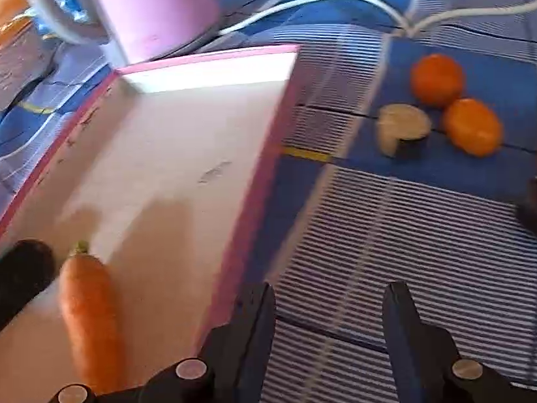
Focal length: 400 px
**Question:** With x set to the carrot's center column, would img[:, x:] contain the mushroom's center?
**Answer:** yes

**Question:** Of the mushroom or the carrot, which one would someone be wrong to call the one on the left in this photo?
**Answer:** the mushroom

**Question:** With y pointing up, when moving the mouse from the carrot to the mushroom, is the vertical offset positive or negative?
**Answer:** positive

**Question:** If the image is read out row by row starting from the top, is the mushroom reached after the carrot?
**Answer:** no

